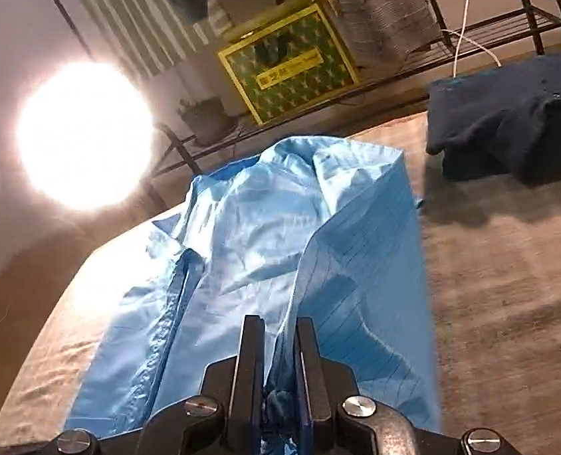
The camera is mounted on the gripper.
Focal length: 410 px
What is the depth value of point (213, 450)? 0.075 metres
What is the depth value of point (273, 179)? 0.703 metres
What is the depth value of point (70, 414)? 0.501 metres
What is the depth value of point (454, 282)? 0.377 metres
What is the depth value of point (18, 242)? 2.655 metres
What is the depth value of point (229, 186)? 0.779 metres
